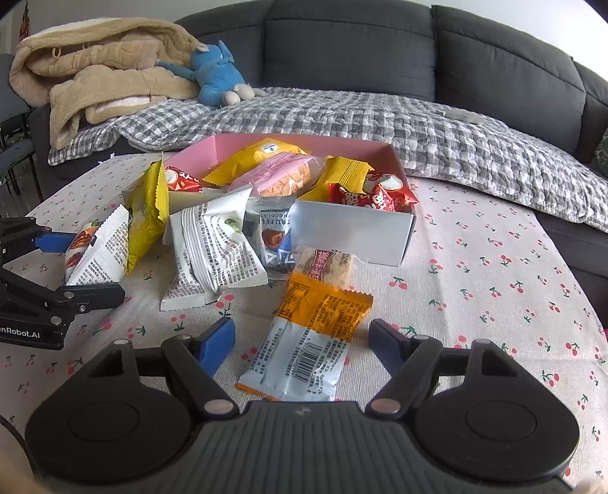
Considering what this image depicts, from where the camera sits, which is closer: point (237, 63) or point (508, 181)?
point (508, 181)

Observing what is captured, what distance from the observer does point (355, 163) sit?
26.3 centimetres

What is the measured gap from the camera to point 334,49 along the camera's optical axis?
2.307 feet

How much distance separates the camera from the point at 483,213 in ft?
0.944

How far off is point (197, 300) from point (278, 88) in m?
0.778

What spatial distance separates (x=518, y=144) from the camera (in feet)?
1.107

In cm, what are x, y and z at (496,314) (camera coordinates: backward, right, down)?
(-16.9, 14.2, 4.1)

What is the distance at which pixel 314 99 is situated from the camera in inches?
24.34

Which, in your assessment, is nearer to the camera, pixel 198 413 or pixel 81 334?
pixel 198 413

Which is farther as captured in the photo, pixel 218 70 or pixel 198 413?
pixel 218 70

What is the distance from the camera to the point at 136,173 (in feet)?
1.285

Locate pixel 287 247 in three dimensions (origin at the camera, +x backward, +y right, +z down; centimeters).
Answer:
(-19.6, -1.0, -0.7)

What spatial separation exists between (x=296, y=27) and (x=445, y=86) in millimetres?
522

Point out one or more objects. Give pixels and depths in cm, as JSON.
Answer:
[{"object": "pink box", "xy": [353, 232], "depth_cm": 20.1}, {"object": "orange-and-silver packet", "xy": [311, 342], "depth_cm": 13.7}]

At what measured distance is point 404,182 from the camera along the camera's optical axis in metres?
0.231

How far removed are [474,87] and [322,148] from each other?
0.677 meters

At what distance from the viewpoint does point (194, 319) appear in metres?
0.167

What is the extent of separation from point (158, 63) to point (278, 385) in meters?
1.083
